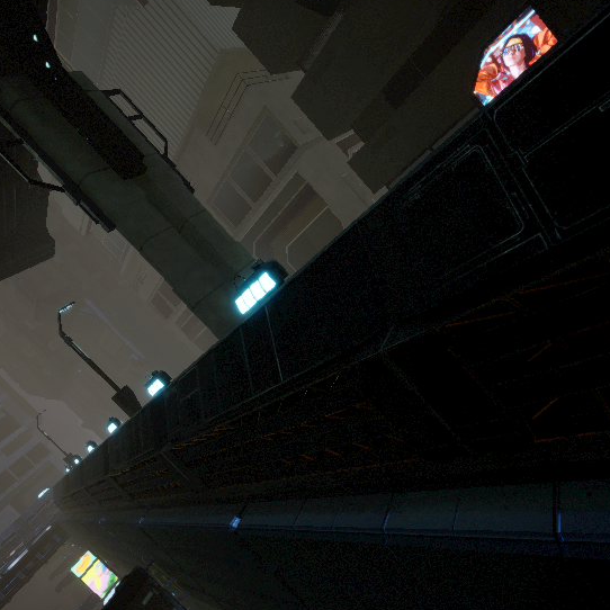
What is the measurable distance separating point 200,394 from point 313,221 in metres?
15.9

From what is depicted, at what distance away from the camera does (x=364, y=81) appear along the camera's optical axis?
35.8ft

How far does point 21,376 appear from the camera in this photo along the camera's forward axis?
65719mm

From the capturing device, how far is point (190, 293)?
8.10m

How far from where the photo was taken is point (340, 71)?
1109cm

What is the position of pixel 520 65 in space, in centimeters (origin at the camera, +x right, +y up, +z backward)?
(557, 620, -887)

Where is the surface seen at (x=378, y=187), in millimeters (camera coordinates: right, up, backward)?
(2632, 4221, -12593)

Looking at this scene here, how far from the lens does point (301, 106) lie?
12365mm

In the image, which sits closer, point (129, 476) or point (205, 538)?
point (205, 538)

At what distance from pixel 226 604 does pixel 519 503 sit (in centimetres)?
1018

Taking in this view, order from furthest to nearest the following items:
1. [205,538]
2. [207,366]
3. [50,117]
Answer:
1. [50,117]
2. [205,538]
3. [207,366]

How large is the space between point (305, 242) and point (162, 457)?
627 inches

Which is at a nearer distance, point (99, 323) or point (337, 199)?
point (337, 199)

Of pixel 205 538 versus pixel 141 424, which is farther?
pixel 141 424

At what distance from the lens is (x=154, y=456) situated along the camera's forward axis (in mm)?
7452

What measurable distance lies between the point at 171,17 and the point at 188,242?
15907mm

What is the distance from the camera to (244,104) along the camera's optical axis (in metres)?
18.3

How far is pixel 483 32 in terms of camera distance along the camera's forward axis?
29.0ft

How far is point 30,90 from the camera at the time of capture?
25.6ft

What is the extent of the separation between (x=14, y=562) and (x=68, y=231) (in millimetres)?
30652

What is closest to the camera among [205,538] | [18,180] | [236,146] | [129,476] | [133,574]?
[205,538]

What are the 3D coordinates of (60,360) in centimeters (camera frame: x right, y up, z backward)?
(-3148, -703, -4777)

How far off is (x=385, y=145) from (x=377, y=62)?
7.85 ft
